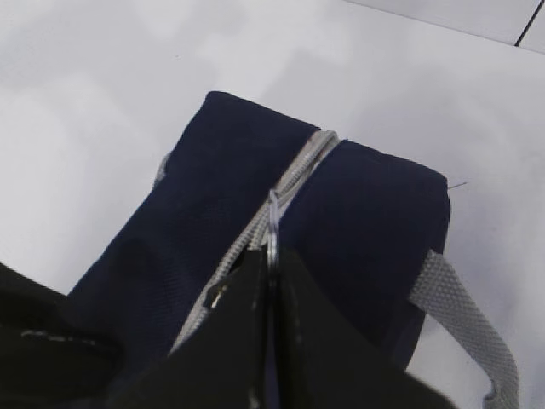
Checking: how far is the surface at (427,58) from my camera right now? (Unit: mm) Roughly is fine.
about 431 mm

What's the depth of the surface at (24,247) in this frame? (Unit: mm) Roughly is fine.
about 399 mm

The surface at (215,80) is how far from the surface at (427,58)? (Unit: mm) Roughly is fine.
about 221 mm

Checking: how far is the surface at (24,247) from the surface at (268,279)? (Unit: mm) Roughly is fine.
about 377 mm

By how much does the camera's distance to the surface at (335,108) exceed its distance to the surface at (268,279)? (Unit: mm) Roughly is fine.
about 314 mm

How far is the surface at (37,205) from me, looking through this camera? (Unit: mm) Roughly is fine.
about 415 mm

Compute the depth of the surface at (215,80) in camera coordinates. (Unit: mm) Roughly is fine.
about 449 mm

